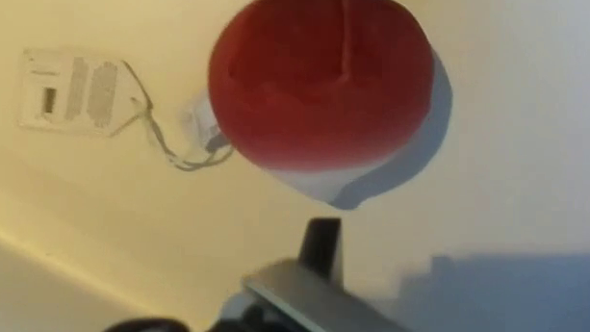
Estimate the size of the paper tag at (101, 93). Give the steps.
True span ~ 5.2 cm
Opposite edges: (21, 88), (145, 97)
Apparent span = sqrt((145 - 21)**2 + (97 - 88)**2) = 124 px
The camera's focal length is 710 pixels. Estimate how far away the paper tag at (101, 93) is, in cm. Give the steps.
Depth = focal length * true span / apparent span = 710 * 5.2 / 124 = 29.8 cm
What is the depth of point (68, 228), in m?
0.304
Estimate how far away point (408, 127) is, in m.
0.246
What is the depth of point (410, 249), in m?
0.311
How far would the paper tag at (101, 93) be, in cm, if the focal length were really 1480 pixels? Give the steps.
Depth = focal length * true span / apparent span = 1480 * 5.2 / 124 = 62.1 cm
